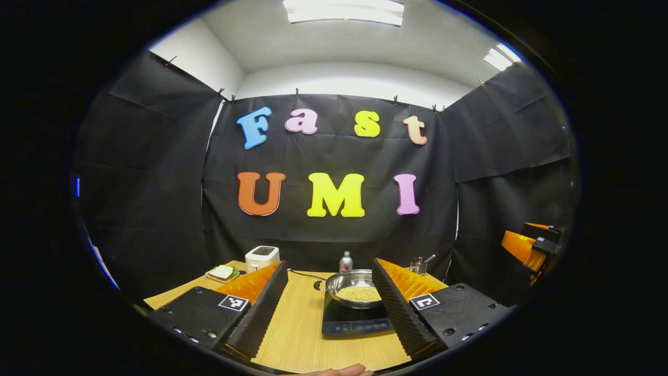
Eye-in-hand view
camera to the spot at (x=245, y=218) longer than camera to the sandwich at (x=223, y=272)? yes
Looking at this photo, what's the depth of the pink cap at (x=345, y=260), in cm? around 65.9 centimetres
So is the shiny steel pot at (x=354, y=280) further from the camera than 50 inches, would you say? no
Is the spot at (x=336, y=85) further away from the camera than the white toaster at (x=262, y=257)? yes
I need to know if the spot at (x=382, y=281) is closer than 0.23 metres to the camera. yes
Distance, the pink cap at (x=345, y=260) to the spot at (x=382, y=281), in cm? around 60.5 centimetres
